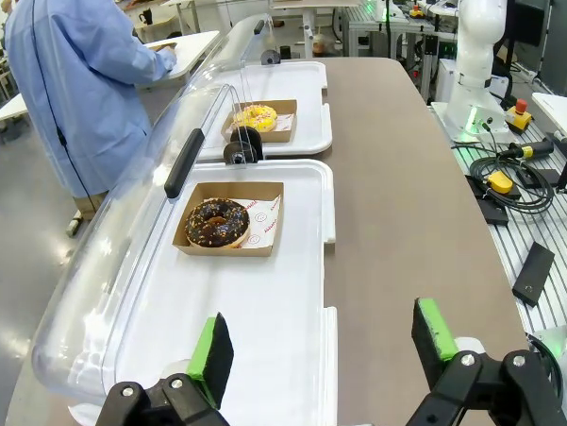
the spot at (250, 157) z distance from camera (meters) ... 0.6
closer: the spot at (44, 213) or the spot at (169, 269) ... spot at (169, 269)
camera range to the spot at (22, 132) (meters) ... 3.1
the spot at (5, 131) distance to camera (meters) ... 3.2
the spot at (26, 302) z distance from camera (meters) ... 1.4
